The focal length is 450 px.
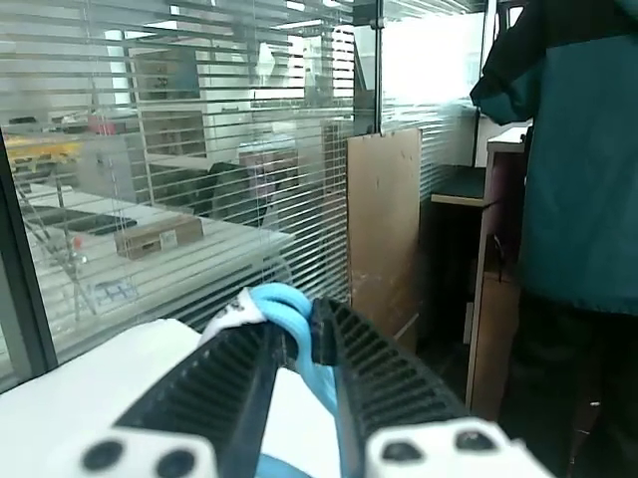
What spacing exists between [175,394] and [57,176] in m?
0.706

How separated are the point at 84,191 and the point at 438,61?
1263 mm

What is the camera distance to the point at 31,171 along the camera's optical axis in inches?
25.42

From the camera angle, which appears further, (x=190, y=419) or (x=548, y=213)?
(x=548, y=213)

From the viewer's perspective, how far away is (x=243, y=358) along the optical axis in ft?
0.339

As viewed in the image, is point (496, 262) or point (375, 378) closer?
point (375, 378)

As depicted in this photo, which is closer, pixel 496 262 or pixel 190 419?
pixel 190 419

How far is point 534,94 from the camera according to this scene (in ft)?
2.857

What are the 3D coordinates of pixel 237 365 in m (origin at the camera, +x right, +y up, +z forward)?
(-0.021, -0.028, 0.101)

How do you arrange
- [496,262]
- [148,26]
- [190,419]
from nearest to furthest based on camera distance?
[190,419] → [148,26] → [496,262]

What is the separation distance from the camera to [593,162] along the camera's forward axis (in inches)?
30.96

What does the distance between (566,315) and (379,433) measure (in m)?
0.940

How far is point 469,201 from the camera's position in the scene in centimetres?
156.0

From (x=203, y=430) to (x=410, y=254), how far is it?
153.0cm

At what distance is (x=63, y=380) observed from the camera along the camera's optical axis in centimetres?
60.5

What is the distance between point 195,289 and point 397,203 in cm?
76.9

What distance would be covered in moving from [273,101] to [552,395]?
876 millimetres

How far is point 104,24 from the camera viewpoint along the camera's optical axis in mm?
691

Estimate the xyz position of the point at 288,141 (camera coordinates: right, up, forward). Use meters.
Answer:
(-0.097, 0.228, 1.051)

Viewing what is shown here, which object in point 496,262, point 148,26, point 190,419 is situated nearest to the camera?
point 190,419

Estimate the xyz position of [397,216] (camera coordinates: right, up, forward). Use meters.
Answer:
(0.221, 0.075, 1.471)

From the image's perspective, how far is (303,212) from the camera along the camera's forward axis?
113.2cm

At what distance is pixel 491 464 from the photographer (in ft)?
0.236
